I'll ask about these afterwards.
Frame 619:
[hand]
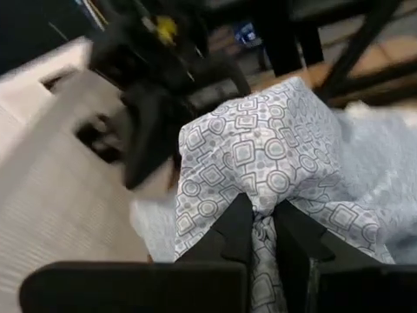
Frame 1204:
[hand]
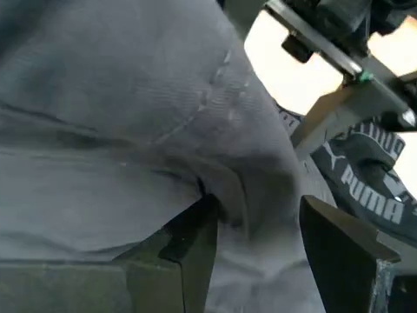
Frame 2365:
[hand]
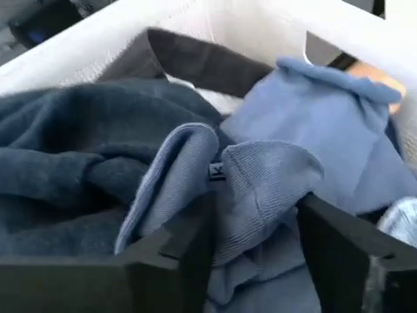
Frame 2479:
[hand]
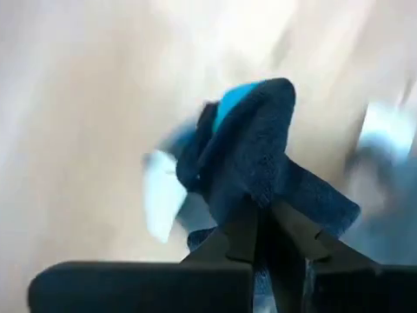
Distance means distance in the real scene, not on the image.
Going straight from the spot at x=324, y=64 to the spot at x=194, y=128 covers 9 cm.
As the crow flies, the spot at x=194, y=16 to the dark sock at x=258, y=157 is 12 cm.
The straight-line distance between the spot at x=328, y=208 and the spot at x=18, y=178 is 20 cm.
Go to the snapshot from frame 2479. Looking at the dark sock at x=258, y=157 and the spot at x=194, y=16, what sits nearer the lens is the dark sock at x=258, y=157.
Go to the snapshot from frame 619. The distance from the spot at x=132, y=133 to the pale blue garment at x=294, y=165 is 17 cm.
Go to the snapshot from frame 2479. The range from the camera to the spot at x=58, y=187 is 20 cm.
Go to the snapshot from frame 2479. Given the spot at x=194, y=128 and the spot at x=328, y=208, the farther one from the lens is the spot at x=194, y=128.
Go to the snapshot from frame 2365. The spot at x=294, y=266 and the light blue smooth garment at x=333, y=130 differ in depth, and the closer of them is the spot at x=294, y=266.
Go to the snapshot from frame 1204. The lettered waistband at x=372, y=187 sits 28 cm from the camera.
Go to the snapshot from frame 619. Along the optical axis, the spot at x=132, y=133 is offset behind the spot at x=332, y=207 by 14 cm.
